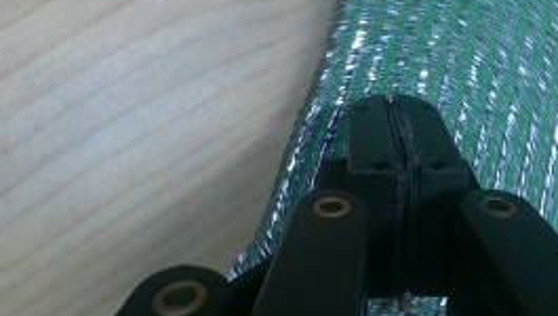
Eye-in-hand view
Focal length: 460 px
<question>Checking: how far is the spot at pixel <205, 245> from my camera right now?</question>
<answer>approximately 12.3 cm</answer>
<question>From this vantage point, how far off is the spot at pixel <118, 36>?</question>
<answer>approximately 13.2 cm</answer>
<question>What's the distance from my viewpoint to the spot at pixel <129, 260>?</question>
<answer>approximately 12.4 cm</answer>
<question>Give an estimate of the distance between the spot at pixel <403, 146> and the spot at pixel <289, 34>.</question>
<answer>approximately 5.8 cm</answer>
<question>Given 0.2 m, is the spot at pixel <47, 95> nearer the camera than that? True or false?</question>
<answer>true</answer>
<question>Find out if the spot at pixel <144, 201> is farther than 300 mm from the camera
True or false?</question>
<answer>false</answer>
